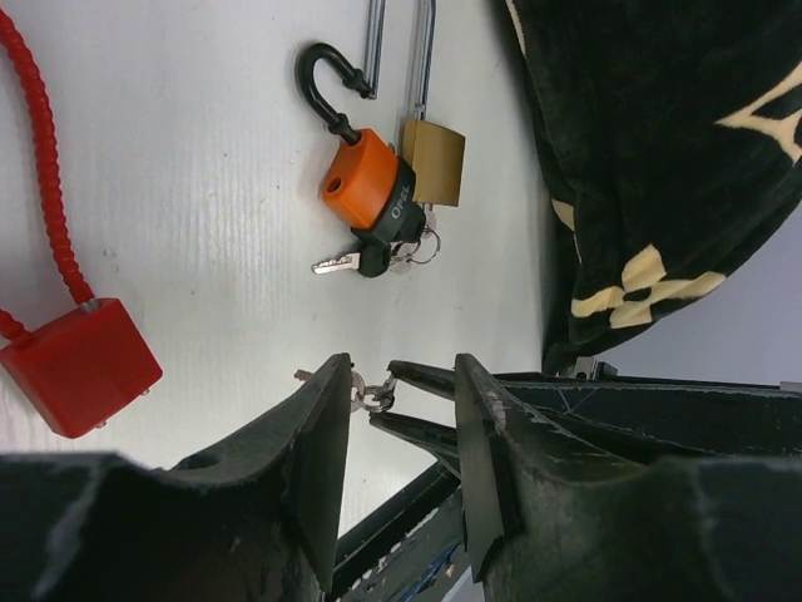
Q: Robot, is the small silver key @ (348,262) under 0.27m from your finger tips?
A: Yes
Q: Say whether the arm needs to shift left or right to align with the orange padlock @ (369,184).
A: The orange padlock @ (369,184)? left.
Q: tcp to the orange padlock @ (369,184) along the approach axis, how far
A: Close to 110mm.
